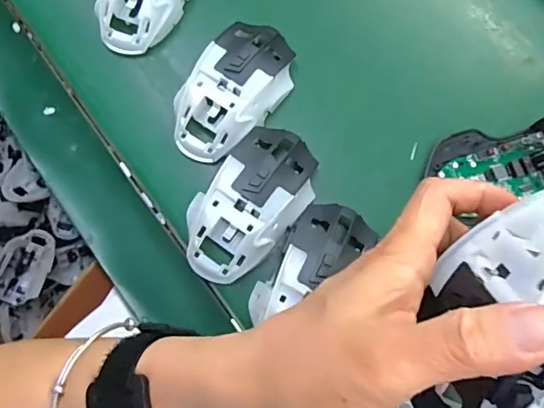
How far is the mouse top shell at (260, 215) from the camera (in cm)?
33.5
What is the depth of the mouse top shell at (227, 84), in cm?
36.1
